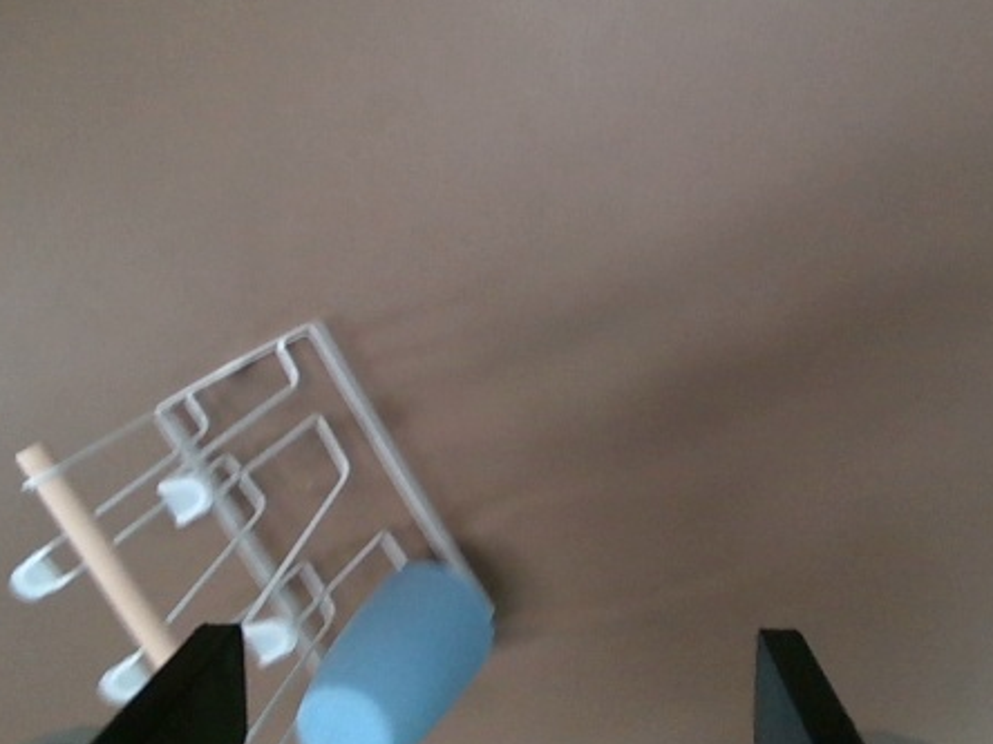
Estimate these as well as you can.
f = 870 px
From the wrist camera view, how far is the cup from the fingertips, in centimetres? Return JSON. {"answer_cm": 31.2}
